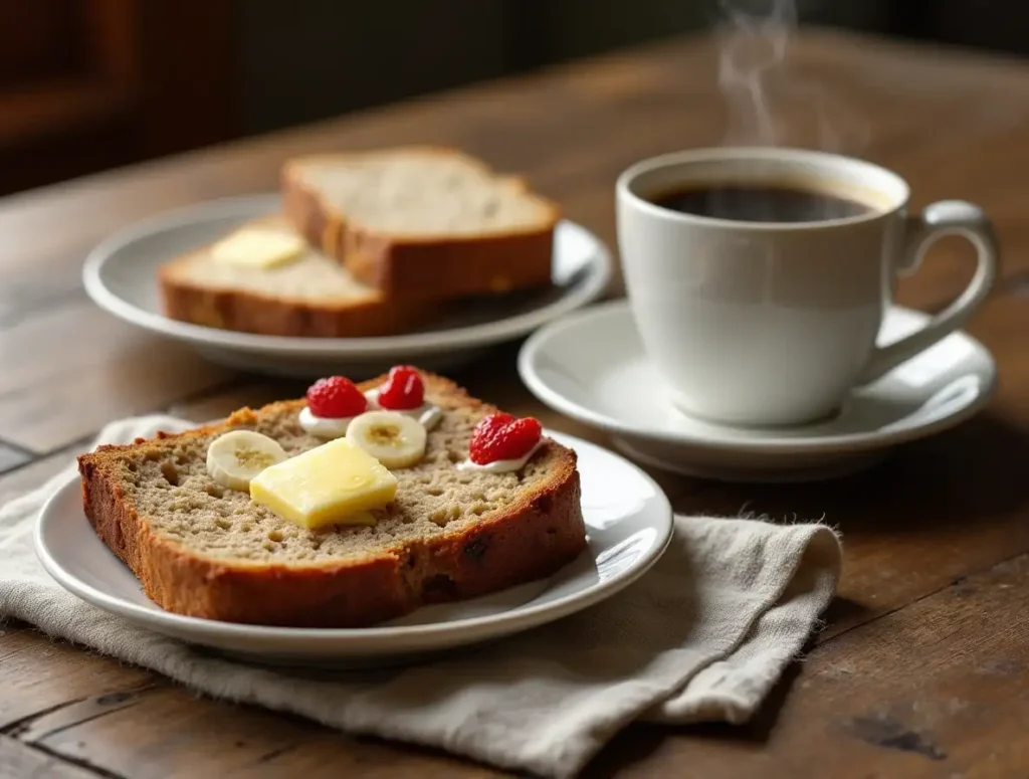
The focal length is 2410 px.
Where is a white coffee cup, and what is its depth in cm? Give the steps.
Location: (780, 281)
Endpoints: (629, 294), (996, 268)
Size in pixels = sqrt((996 - 629)^2 + (294 - 268)^2) = 368 px
True size ≈ 11.1 cm
Distance from the camera = focal length * true size / size in pixels = 2410 * 11.1 / 368 = 72.7 cm
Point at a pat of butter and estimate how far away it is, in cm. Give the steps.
Location: (326, 485)
Endpoints: (250, 491), (395, 481)
Size in pixels = sqrt((395 - 250)^2 + (491 - 481)^2) = 145 px
True size ≈ 3.6 cm
Distance from the camera = focal length * true size / size in pixels = 2410 * 3.6 / 145 = 59.8 cm
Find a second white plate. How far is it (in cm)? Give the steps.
Location: (421, 632)
Endpoints: (71, 591), (662, 550)
Size in pixels = sqrt((662 - 71)^2 + (591 - 550)^2) = 592 px
True size ≈ 14.6 cm
Distance from the camera = focal length * true size / size in pixels = 2410 * 14.6 / 592 = 59.4 cm
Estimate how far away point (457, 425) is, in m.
0.670
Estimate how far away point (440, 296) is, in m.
0.837
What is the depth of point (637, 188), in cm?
75.7
